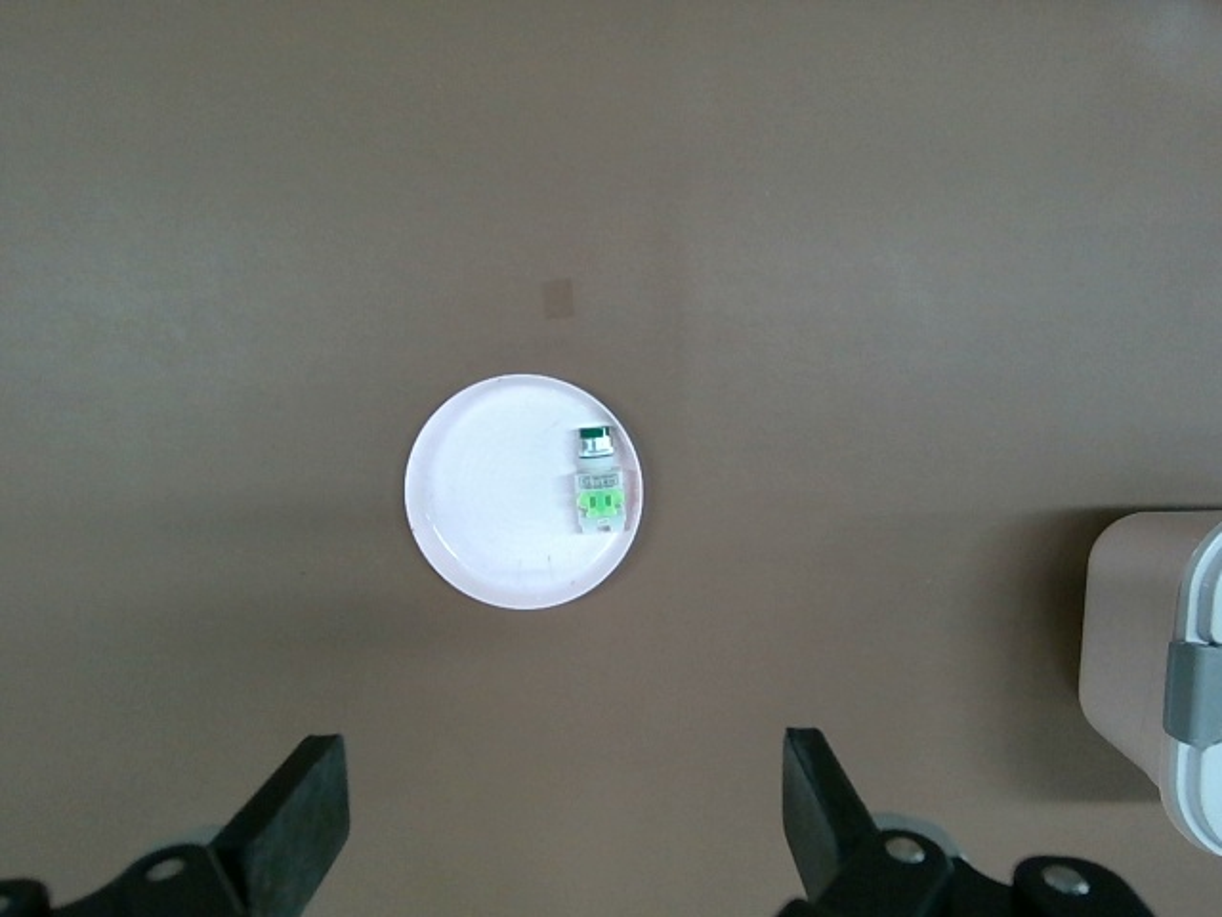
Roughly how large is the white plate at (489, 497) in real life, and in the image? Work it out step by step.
Real size ≈ 18.6 cm
Edge pixels: (405, 491), (642, 491)
Size in pixels = 642 - 405 = 237 px
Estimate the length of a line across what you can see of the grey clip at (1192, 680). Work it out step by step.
Real size ≈ 6.4 cm
Edge pixels: (1192, 644), (1192, 744)
Size in pixels = 744 - 644 = 100 px
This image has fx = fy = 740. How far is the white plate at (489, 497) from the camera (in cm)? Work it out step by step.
Depth = focal length * real size / size in pixels = 740 * 18.6 / 237 = 58.1 cm
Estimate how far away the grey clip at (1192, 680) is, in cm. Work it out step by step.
Depth = focal length * real size / size in pixels = 740 * 6.4 / 100 = 47.4 cm
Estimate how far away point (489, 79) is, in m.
0.560
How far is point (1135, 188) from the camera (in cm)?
58.2
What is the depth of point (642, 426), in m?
0.591
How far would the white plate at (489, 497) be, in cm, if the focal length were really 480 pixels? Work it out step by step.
Depth = focal length * real size / size in pixels = 480 * 18.6 / 237 = 37.7 cm
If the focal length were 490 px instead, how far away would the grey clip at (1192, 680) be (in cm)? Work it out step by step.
Depth = focal length * real size / size in pixels = 490 * 6.4 / 100 = 31.4 cm
